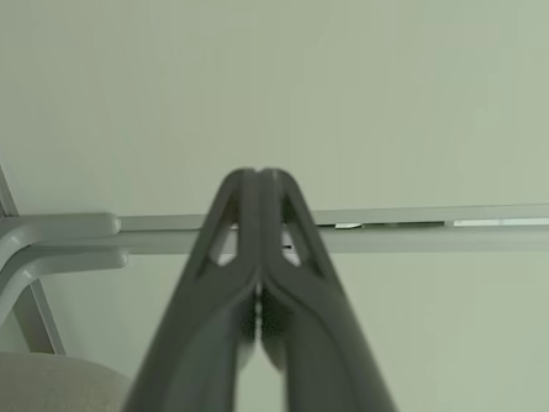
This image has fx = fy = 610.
* **d(the spot at pixel (441, 402), the spot at pixel (49, 164)) (metres):** 0.827
* **the spot at pixel (531, 19) depth (metres):** 0.718
* **larger camera distance the spot at pixel (441, 402) or the spot at pixel (211, 342):** spot at pixel (441, 402)
* **true distance the spot at pixel (211, 48) to the spot at pixel (304, 65) (metres):** 0.119
